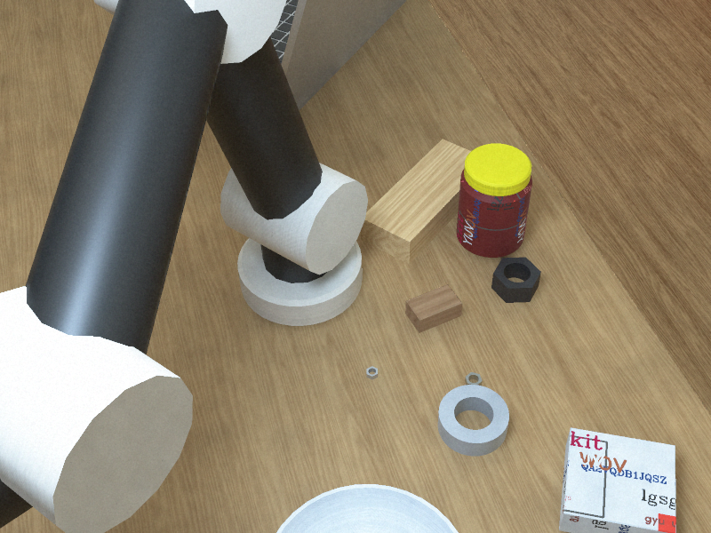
Work out how far the jar located at (494,200) is from the camera's viewpoint.
A) 58.2 in
B) 33.2 in
-> B) 33.2 in
How far away does the nut located at (515,271) sit from the point where this was shot?
A) 165.8 in
B) 34.6 in
C) 15.8 in
D) 75.7 in
-> B) 34.6 in
What margin of depth does point (296,531) have over point (101,215)?
A) 5.1 in
B) 8.2 in
-> B) 8.2 in
What's the depth of point (403,77) in this frame?
A) 22.4 in
B) 43.7 in
-> B) 43.7 in
When you look at this photo, can you tell me which of the two, point (130,428) or the block located at (433,308), is positioned farther away from the camera that took it?
A) the block located at (433,308)
B) point (130,428)
-> A) the block located at (433,308)
What is the true 3D distance from the jar located at (494,200) to the block located at (433,308)?
A) 4.5 in
B) 1.2 in
C) 2.9 in
D) 1.9 in
-> A) 4.5 in
